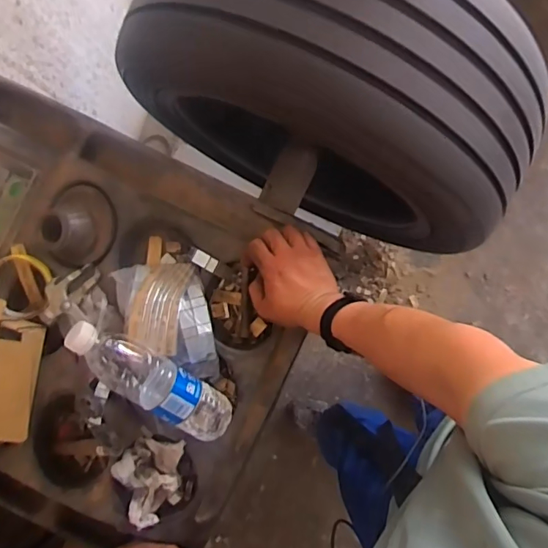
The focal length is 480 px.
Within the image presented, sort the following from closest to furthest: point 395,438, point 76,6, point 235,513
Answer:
point 395,438 < point 76,6 < point 235,513

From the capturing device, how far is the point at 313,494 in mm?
1377

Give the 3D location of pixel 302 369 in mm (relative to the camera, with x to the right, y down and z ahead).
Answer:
(83, 275, 1383)

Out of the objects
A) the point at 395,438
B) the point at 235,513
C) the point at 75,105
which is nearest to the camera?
the point at 395,438

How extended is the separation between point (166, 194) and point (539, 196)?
1.106 metres

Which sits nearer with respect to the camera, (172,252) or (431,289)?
(172,252)

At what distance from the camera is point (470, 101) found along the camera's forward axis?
551 mm

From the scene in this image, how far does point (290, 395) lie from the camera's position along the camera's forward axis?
1.363 metres

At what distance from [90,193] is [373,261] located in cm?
94.4

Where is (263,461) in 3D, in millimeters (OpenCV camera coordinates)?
(-30, 537, 1380)

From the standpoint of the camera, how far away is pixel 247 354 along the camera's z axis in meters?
0.624

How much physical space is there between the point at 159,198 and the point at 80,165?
0.403 ft

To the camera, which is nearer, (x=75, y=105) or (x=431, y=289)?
(x=75, y=105)

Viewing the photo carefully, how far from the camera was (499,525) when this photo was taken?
0.243 metres

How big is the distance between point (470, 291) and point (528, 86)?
87.8 centimetres

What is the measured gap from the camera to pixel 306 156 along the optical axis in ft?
2.586

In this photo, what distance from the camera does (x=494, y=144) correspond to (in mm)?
573

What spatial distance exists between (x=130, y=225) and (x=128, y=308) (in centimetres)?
10.7

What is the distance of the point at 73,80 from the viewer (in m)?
1.090

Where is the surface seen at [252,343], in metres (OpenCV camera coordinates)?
(-0.029, 0.095, 0.650)

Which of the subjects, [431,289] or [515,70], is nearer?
[515,70]

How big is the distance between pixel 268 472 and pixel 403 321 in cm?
109.0

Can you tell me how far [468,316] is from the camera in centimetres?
136.5
